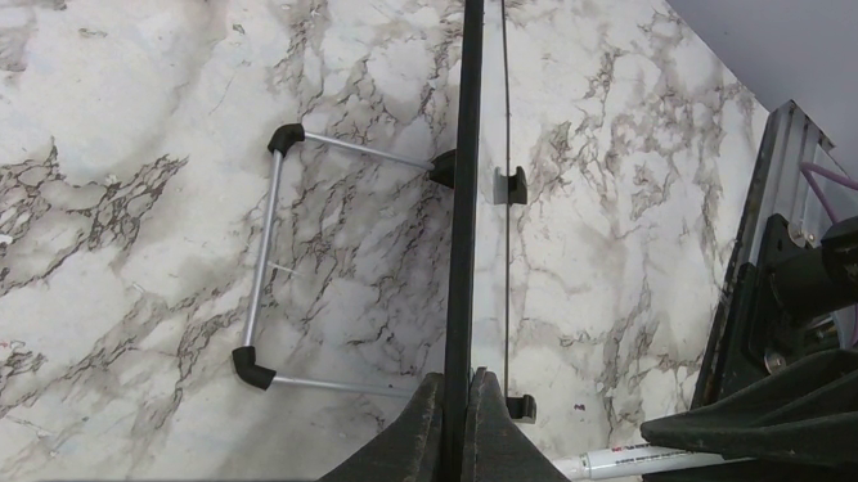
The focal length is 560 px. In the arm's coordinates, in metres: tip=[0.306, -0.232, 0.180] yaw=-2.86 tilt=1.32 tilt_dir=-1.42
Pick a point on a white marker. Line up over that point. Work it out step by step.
White marker: at (638, 459)
Spot straight below the gripper: (316, 468)
Offset right in the image ≈ 0.077 m
Offset up in the image ≈ -0.012 m
Image right, in the arm's axes = (cos(yaw), sin(yaw)) = (cos(-2.86), sin(-2.86)) = (-0.961, -0.278)
Image up, in the arm's axes = (-sin(yaw), cos(yaw)) = (0.278, -0.961)
Move = offset right · image right + offset up · image up = 0.077 · (-0.961, -0.278) + (-0.012) · (0.278, -0.961) = (-0.077, -0.010) m
Goal = tip + move = (0.306, -0.232) + (-0.077, -0.010) = (0.229, -0.242) m
Distance to move = √((-0.077)² + (-0.010)²) = 0.078 m
Lined up to begin with (within 0.02 m)? 0.078 ≥ 0.02, so no
